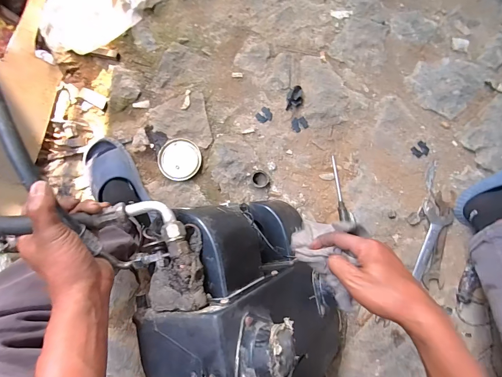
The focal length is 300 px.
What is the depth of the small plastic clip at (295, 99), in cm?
75.7
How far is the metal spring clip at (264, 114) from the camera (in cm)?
77.6
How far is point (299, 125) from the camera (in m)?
0.768
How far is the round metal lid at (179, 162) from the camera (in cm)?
75.3
